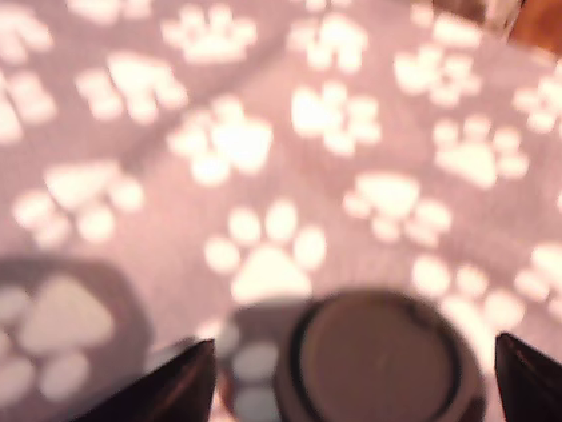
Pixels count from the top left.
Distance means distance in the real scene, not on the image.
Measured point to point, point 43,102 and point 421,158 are 0.12 m apart.
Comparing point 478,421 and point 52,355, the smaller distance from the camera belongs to point 478,421.
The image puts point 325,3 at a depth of 0.25 m.
